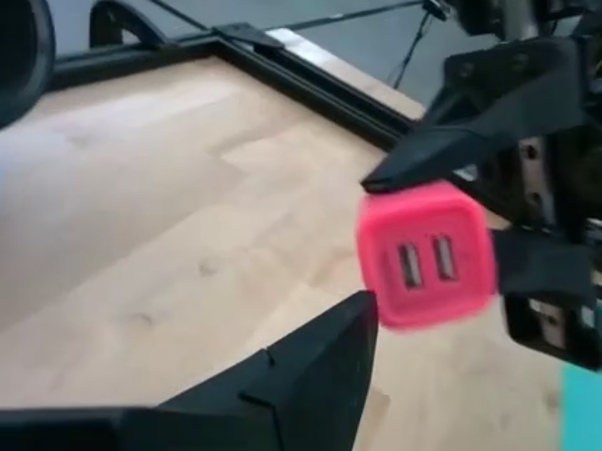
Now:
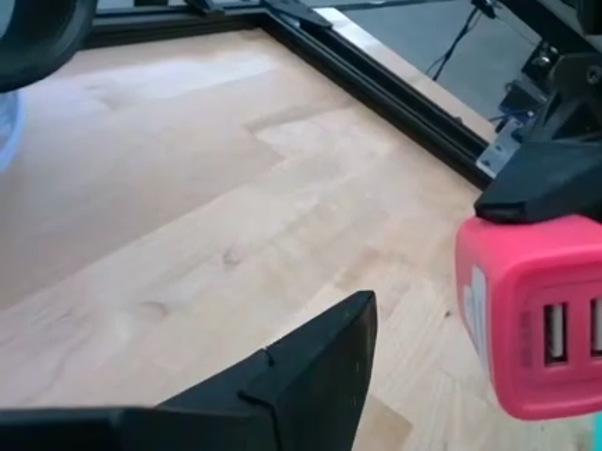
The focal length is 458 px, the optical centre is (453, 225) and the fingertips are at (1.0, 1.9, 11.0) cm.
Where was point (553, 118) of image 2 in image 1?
[438, 109]
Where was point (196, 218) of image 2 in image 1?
[171, 236]
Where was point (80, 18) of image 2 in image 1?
[42, 65]
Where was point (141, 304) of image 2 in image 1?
[127, 316]
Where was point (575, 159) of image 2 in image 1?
[439, 140]
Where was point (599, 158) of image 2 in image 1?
[458, 137]
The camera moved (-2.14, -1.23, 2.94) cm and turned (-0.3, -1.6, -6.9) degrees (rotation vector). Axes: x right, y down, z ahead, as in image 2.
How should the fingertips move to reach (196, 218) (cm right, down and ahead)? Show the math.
Same point in image 1: (171, 236)
Lens distortion: small
With the camera's turn undone = (171, 236) rotated by (0.3, 1.6, 6.9) degrees = (189, 201)
Disparity in y = 201 - 218 = -17 px
Pixels from centre = 201 - 225 = -24 px
Depth = (focal length × move down - pixels from centre × move ahead) / disparity = (458 × (-1.23) - (-24) × 2.94) / (-17) = (-563.34 - (-70.56)) / (-17) = -492.78 / (-17) = 29.0 cm
Right of the camera ≈ -16.5 cm
Down from the camera ≈ -0.5 cm
Offset = (right, down, depth) - fingertips = (-16.5, -0.5, 29.0) - (1.0, 1.9, 11.0) = (-17.5, -2.4, 18.0) cm
Between the fingers? no
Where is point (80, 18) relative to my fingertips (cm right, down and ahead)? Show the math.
Same point in image 1: (42, 65)
Lens distortion: small
With the camera's turn undone = (42, 65) rotated by (0.3, 1.6, 6.9) degrees = (85, 20)
Disparity in x = 85 - 80 = 5 px, too small to triangulate
Depth ≈ 16.2 cm
Right of the camera ≈ -13.4 cm
Down from the camera ≈ -7.4 cm
Offset = (right, down, depth) - fingertips = (-13.4, -7.4, 16.2) - (1.0, 1.9, 11.0) = (-14.4, -9.3, 5.2) cm
Between the fingers? no
